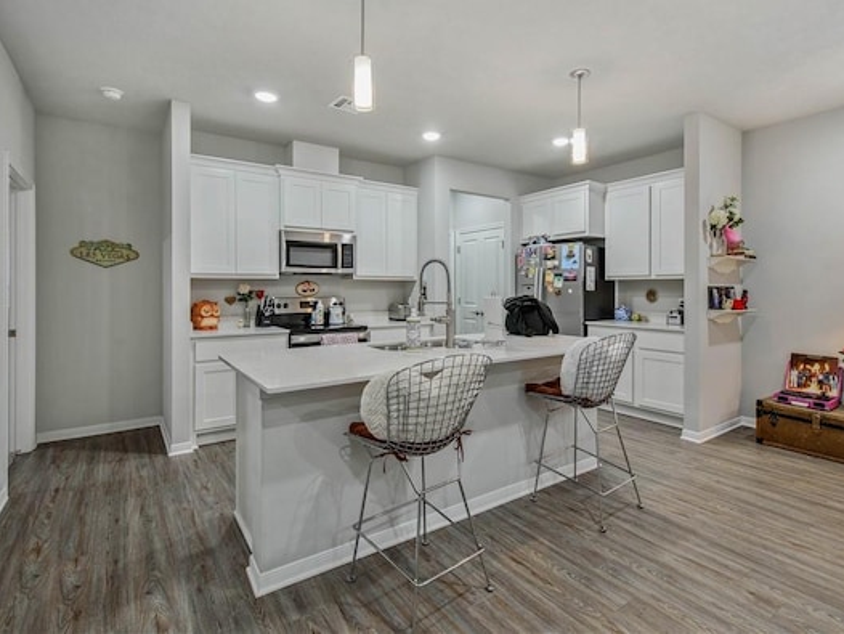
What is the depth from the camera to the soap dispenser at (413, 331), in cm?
290.4
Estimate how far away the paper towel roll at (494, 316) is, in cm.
315.6
